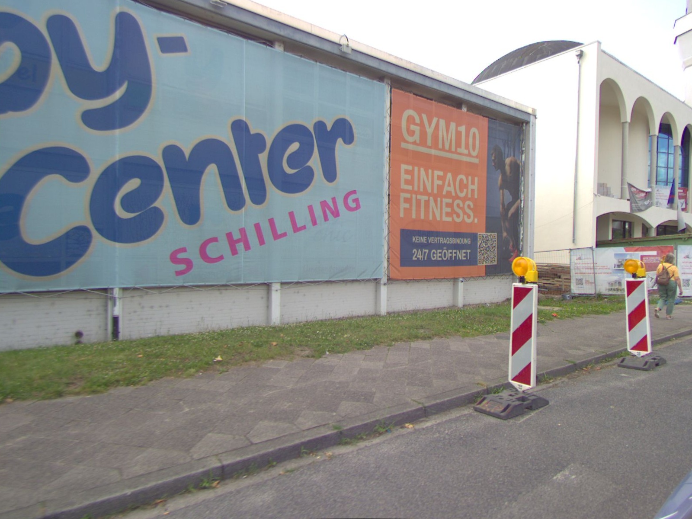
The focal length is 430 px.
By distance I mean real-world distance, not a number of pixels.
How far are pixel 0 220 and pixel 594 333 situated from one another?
11.3 metres

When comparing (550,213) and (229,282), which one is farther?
(550,213)

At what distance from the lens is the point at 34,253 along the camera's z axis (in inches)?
336

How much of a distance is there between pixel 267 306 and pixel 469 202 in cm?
858

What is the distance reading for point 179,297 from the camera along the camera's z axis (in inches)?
409

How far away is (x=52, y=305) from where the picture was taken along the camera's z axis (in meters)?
8.99

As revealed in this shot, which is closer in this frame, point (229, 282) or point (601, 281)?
point (229, 282)

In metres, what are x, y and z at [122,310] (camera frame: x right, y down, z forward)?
(-4.92, 1.09, 9.69)

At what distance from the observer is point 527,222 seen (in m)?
17.8

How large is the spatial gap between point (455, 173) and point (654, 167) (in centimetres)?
1905

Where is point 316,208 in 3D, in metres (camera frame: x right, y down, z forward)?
(-0.80, -1.39, 12.13)

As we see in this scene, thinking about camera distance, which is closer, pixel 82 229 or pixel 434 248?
pixel 82 229

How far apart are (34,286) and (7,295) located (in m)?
0.52

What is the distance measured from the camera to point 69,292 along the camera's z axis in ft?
29.8

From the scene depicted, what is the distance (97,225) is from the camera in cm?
909

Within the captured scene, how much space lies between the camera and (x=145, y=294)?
994cm

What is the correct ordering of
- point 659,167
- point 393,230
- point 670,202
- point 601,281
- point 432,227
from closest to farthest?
point 393,230 < point 432,227 < point 601,281 < point 659,167 < point 670,202

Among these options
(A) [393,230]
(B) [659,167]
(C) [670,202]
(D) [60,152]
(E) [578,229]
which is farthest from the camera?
(C) [670,202]

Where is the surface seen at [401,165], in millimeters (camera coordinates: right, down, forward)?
(1816, -2946, 13865)

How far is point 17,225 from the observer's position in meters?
8.37

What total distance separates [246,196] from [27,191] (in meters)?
4.36

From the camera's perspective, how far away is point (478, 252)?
1625 centimetres

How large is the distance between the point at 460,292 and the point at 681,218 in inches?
924
